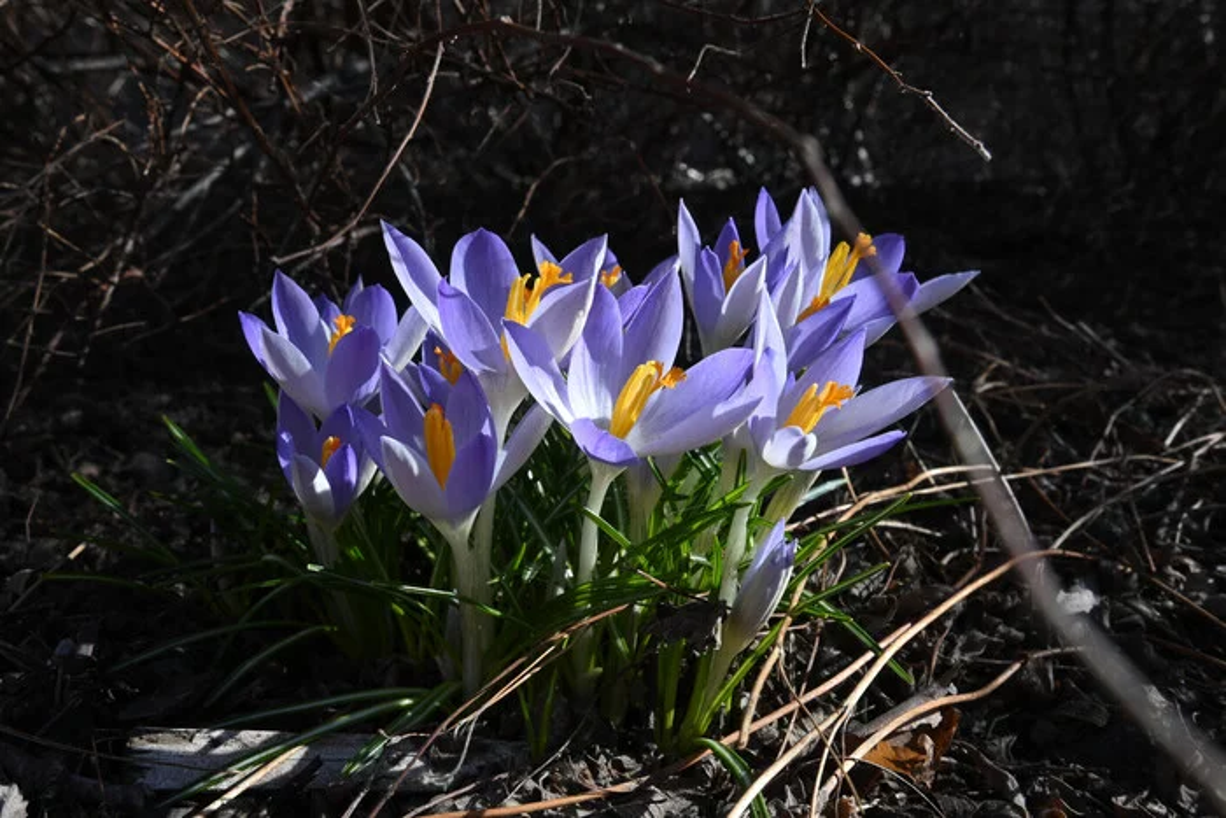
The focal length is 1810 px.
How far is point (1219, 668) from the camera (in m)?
0.57
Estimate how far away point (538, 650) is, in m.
0.46
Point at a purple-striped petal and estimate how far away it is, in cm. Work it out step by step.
Position in the image: (876, 410)
Edges: (818, 437), (948, 379)
Size in the image = √((948 − 818)² + (437 − 379)²) = 142 px
Real size ≈ 3.5 cm
Distance = focal length × real size ÷ size in the image = 1810 × 3.5 ÷ 142 = 44.6 cm
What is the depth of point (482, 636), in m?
0.47
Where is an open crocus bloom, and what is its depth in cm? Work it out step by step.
Position in the image: (634, 380)
Edges: (512, 358), (753, 401)
Size in the image = √((753 − 512)² + (401 − 358)²) = 245 px
Real size ≈ 5.8 cm
Distance = focal length × real size ÷ size in the image = 1810 × 5.8 ÷ 245 = 42.8 cm
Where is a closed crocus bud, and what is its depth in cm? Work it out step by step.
Position in the image: (760, 589)
Edges: (731, 652), (782, 521)
Size in the image = √((782 − 731)² + (652 − 521)²) = 141 px
Real size ≈ 3.4 cm
Distance = focal length × real size ÷ size in the image = 1810 × 3.4 ÷ 141 = 43.6 cm
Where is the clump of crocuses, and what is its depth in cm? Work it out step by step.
Position in the image: (608, 410)
Edges: (277, 437), (944, 384)
Size in the image = √((944 − 277)² + (437 − 384)²) = 669 px
Real size ≈ 16.7 cm
Distance = focal length × real size ÷ size in the image = 1810 × 16.7 ÷ 669 = 45.2 cm
